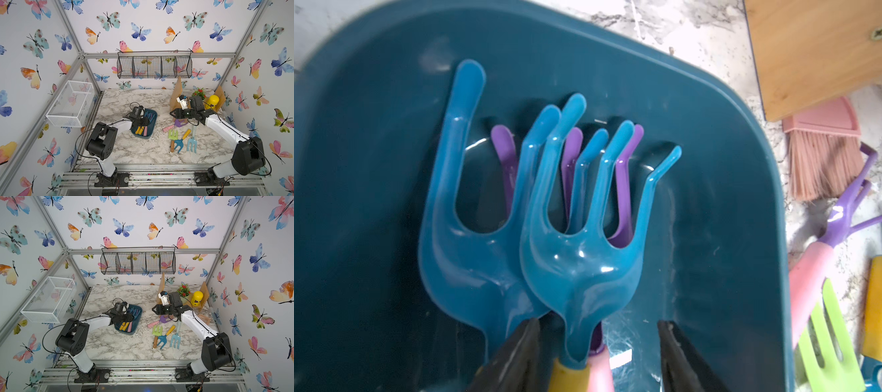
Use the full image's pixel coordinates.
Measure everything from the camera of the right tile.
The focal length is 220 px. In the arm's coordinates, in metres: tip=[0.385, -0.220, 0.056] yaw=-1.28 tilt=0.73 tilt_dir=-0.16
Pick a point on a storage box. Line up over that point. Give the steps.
Storage box: at (723, 173)
Going straight down, the gripper lands at: (574, 310)
Offset right in the image: about 0.067 m
Offset up in the image: about 0.069 m
Image right, in the arm's axes = (cos(yaw), sin(yaw)) = (cos(-1.28), sin(-1.28)) = (0.287, -0.958)
Image up, in the arm's axes = (-sin(yaw), cos(yaw)) = (0.958, 0.287)
Move = offset right * image right + offset up * image up = 0.067 * (0.287, -0.958) + 0.069 * (0.958, 0.287) = (0.085, -0.044) m
Target = tip + move = (0.385, -0.220) + (0.085, -0.044) = (0.470, -0.264) m
Distance to move = sqrt(0.085^2 + (-0.044)^2) = 0.096 m
Lined up to begin with (within 0.02 m)? 0.096 >= 0.02, so no
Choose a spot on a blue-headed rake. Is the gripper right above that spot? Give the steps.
Blue-headed rake: at (585, 262)
Going straight down, the gripper lands at: (574, 310)
Offset right in the image: about -0.004 m
Offset up in the image: about 0.026 m
Image right, in the arm's axes = (cos(yaw), sin(yaw)) = (cos(-1.28), sin(-1.28)) = (0.287, -0.958)
Image up, in the arm's axes = (-sin(yaw), cos(yaw)) = (0.958, 0.287)
Move = offset right * image right + offset up * image up = -0.004 * (0.287, -0.958) + 0.026 * (0.958, 0.287) = (0.024, 0.011) m
Target = tip + move = (0.385, -0.220) + (0.024, 0.011) = (0.409, -0.209) m
Distance to move = sqrt(0.024^2 + 0.011^2) = 0.026 m
Lined up (within 0.02 m)? 0.026 >= 0.02, so no
